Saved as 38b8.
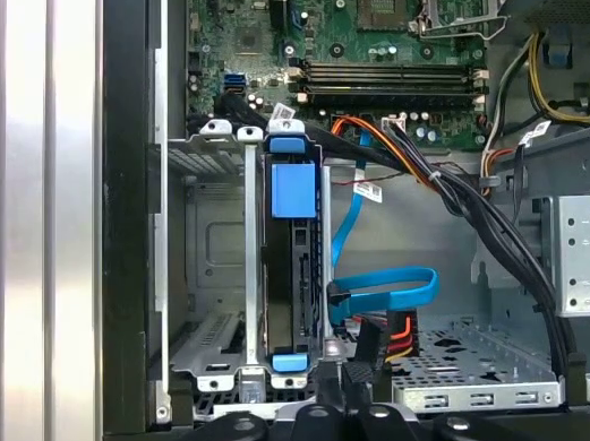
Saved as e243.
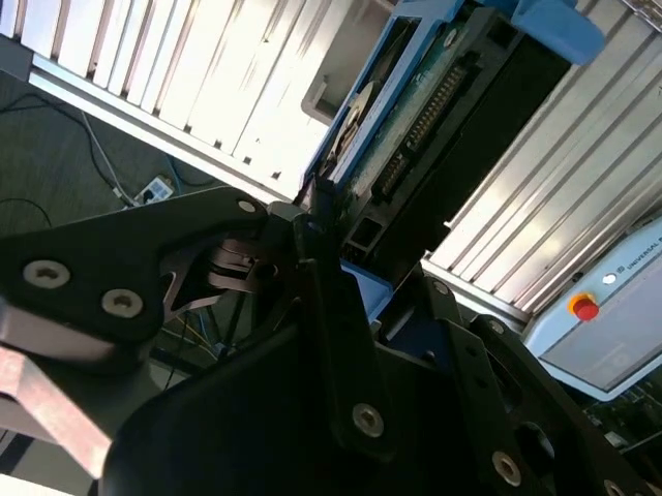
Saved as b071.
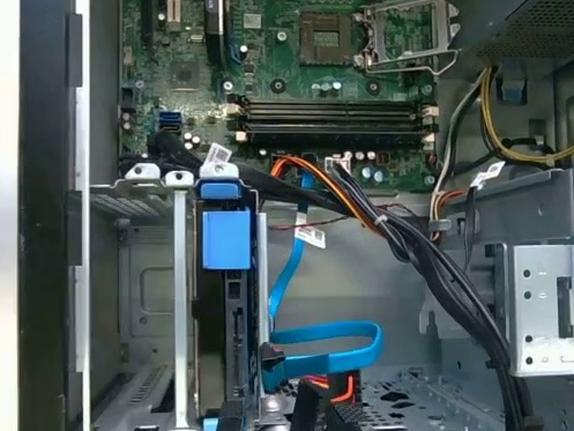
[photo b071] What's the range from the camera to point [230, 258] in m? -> 0.204 metres
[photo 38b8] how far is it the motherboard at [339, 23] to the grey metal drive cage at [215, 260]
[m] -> 0.219 metres
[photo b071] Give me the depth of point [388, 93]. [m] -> 0.371 metres
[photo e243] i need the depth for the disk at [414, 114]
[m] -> 0.115 metres
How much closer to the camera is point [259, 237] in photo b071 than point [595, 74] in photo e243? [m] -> 0.239 metres
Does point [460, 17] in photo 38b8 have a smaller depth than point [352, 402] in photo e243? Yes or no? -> no
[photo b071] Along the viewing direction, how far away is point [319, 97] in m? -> 0.364 metres
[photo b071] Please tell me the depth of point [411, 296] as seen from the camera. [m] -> 0.376 metres
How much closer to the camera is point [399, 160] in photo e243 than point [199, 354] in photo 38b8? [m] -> 0.126 metres
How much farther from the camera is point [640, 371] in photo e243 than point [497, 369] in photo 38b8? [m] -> 0.370 metres
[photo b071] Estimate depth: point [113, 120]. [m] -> 0.326 metres
